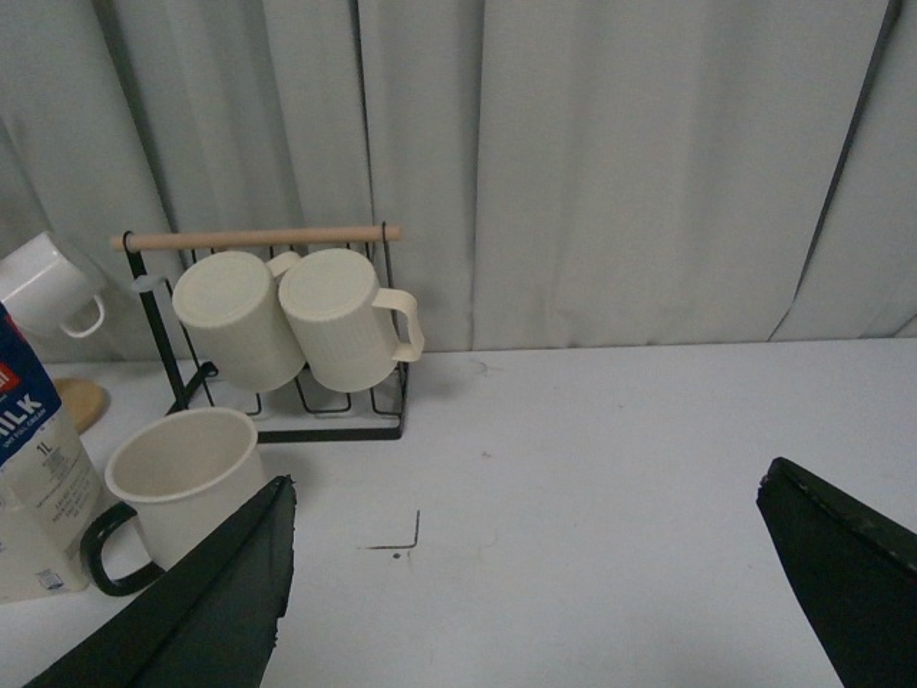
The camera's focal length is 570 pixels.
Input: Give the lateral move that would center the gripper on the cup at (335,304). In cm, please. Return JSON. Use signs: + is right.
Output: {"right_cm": -10.0}
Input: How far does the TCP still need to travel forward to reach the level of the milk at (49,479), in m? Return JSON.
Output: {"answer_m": 0.195}
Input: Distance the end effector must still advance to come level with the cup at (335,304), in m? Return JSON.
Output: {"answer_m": 0.306}
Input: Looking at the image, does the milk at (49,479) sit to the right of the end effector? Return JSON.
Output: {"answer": false}
